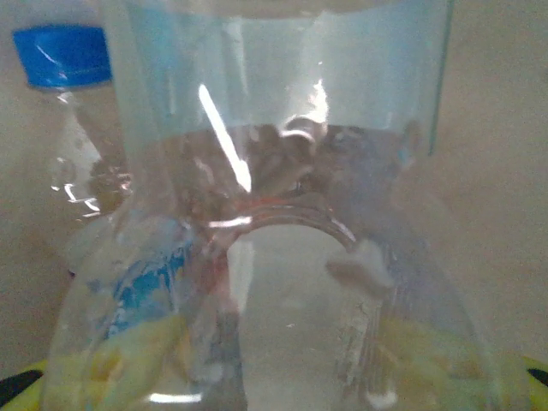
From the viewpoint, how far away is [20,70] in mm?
121

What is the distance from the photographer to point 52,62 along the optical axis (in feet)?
0.378

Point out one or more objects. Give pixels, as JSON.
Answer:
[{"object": "clear bottle", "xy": [274, 257]}]

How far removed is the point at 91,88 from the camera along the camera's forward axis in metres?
0.125

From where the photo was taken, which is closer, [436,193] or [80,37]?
[80,37]

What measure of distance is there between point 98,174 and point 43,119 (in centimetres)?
2.9

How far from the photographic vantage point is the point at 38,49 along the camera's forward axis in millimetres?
112

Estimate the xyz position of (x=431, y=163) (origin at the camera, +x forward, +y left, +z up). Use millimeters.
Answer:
(148, -69, 20)

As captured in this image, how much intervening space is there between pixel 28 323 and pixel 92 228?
0.074 metres

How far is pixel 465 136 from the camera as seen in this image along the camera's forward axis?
0.136 m

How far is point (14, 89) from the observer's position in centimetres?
12.3

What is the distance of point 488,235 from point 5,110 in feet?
0.651

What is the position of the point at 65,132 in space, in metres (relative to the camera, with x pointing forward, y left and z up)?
(0.133, 0.084, 0.031)

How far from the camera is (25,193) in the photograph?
0.486 ft

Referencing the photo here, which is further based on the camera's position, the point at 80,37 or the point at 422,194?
the point at 422,194

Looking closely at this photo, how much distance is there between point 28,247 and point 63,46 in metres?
0.102

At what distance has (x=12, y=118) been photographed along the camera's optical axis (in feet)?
0.420

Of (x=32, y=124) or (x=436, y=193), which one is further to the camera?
(x=436, y=193)
